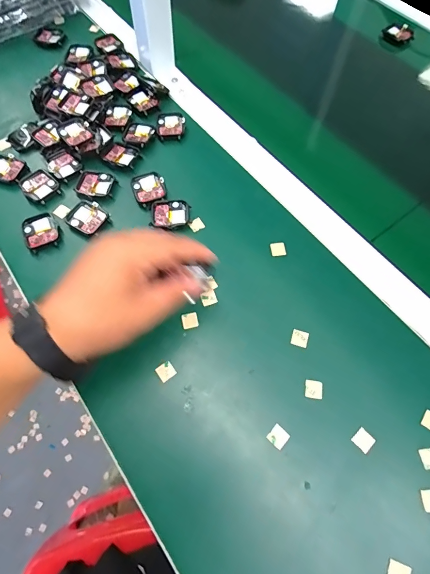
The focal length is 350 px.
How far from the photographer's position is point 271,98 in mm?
1282

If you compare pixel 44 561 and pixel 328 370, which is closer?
pixel 328 370

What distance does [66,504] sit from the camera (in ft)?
3.020

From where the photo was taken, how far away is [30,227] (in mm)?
395

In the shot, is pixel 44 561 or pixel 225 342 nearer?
pixel 225 342

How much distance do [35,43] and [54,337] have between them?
0.538 m

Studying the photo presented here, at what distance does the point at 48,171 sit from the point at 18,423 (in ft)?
2.711

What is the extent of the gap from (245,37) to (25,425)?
61.20 inches

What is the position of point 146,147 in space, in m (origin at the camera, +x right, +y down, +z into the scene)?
(-0.089, -0.181, 0.448)

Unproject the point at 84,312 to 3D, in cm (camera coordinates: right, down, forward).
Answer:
(-9.4, 1.8, 25.3)

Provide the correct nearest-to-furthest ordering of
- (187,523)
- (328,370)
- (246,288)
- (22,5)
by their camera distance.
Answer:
(187,523) → (328,370) → (246,288) → (22,5)

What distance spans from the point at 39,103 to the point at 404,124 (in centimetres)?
128.7

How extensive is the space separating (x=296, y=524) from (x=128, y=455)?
15.1 centimetres

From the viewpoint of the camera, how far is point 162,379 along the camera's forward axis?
338 millimetres

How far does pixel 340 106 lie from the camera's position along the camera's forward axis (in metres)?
1.397

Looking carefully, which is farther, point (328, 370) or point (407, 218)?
point (407, 218)

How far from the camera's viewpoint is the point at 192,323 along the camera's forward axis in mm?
361

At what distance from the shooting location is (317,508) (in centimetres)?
29.9

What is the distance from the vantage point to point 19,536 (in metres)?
0.892

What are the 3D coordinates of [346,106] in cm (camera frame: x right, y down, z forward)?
(52.2, -71.7, 138.7)

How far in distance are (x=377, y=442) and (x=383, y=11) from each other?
2.445ft

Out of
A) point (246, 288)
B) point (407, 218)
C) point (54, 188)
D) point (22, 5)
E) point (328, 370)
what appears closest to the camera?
point (328, 370)

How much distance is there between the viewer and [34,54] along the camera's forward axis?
0.543 meters
